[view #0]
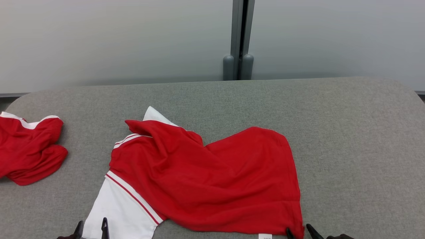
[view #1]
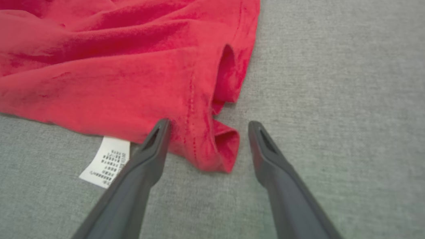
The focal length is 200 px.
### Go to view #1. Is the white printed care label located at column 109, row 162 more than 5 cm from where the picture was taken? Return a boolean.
true

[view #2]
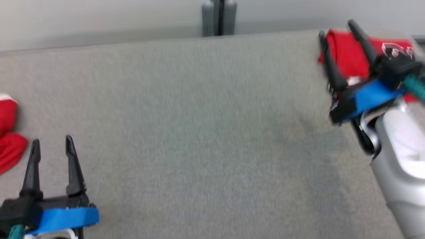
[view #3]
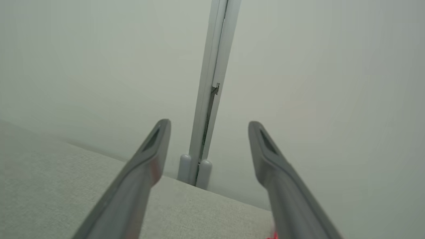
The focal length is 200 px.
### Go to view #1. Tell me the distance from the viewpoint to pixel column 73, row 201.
It's about 11.5 cm away.

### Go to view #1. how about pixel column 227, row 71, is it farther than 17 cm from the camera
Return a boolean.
false

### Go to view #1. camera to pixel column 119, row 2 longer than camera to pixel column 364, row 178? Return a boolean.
true

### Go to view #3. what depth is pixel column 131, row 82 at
60.4 cm from the camera.

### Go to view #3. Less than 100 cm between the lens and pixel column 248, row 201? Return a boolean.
true

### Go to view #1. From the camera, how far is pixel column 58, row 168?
12.5 cm, roughly.

